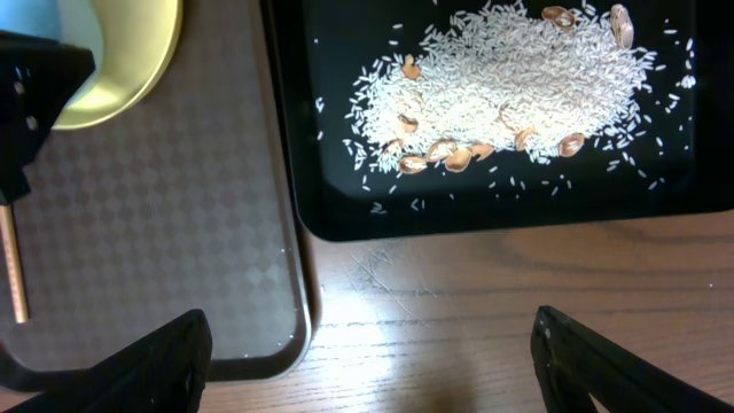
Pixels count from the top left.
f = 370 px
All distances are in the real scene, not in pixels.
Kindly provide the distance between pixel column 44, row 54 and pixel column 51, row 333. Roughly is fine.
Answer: 24 cm
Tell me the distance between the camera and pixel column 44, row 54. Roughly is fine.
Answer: 21 cm
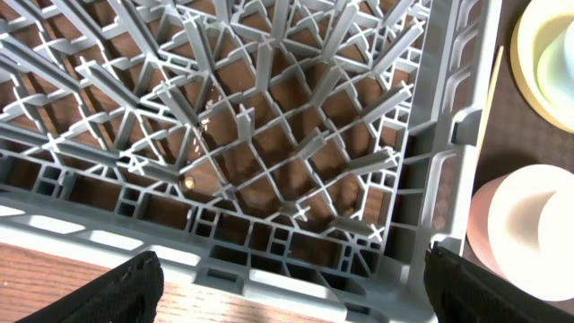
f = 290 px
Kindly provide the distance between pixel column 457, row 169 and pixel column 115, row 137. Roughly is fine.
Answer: 29 cm
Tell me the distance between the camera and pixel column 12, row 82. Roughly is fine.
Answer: 25 cm
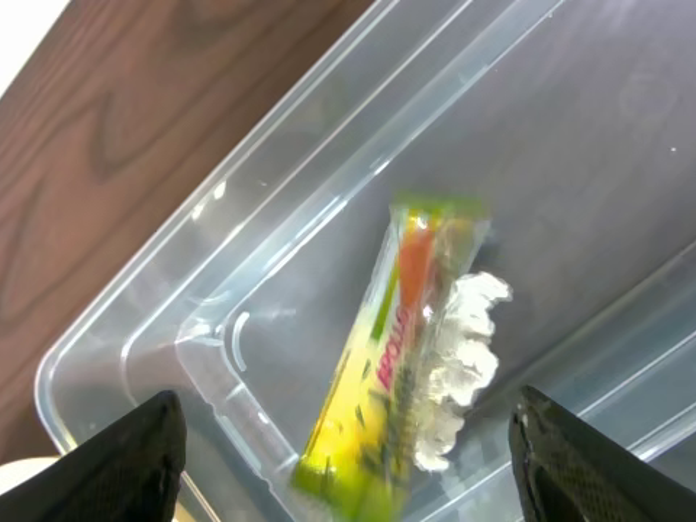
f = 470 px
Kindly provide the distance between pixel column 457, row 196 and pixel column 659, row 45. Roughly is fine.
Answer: 10 cm
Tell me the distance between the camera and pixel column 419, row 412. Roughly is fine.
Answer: 19 cm
